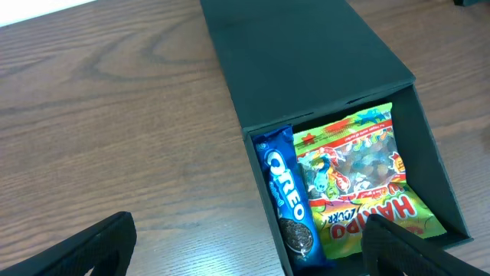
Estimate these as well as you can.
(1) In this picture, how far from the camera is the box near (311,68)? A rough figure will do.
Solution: 0.30 m
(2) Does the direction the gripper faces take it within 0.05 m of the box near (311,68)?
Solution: no
